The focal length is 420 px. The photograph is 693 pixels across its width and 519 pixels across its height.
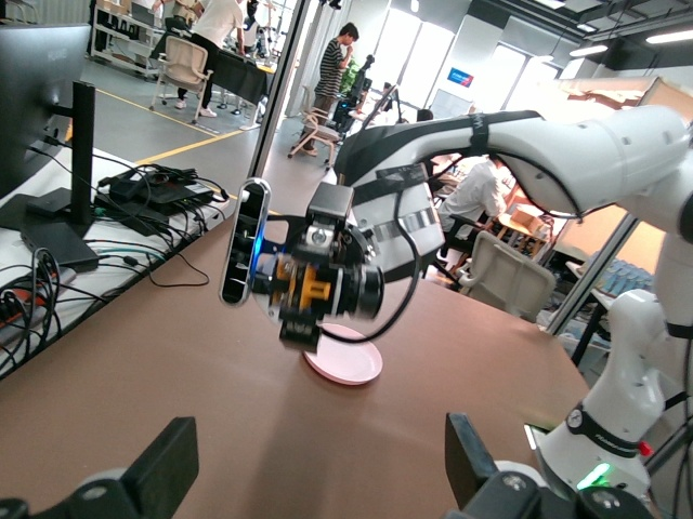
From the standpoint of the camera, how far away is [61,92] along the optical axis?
967 mm

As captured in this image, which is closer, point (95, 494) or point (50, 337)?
point (95, 494)

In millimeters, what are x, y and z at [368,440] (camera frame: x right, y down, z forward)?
(35, 330, 781)

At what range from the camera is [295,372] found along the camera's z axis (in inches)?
34.38

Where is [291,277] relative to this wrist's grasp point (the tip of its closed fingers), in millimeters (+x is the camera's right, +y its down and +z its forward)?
(-44, -50, 228)

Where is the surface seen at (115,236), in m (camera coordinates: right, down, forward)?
(-0.605, -0.073, 1.075)

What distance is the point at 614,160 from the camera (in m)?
0.486

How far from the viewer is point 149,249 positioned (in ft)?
3.565

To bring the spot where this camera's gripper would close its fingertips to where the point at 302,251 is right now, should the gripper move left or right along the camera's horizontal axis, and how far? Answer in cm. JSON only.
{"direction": "left", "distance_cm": 3.4}

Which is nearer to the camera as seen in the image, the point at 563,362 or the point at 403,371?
the point at 403,371

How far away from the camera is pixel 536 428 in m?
1.018

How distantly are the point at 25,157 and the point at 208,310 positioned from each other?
0.498m

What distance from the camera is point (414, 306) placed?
1.375 meters

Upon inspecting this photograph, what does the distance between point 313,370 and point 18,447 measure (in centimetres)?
50.2

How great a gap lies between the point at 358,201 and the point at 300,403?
0.476 meters

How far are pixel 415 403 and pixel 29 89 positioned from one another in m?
1.009

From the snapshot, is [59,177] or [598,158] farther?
[59,177]

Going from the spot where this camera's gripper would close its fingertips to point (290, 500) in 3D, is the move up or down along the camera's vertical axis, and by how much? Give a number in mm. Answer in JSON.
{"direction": "down", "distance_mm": 288}

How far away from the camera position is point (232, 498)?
58.7 cm

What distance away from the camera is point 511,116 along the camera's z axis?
51.4 cm

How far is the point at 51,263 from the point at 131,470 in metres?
0.853

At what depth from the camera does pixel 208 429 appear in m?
0.674

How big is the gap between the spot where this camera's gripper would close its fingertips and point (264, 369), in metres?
0.721

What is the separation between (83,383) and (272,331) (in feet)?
1.292

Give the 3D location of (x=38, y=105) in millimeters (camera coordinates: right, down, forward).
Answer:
(-649, -332, 867)

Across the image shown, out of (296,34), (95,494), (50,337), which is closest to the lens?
(95,494)

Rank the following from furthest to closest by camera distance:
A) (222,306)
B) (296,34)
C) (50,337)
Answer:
(296,34)
(222,306)
(50,337)
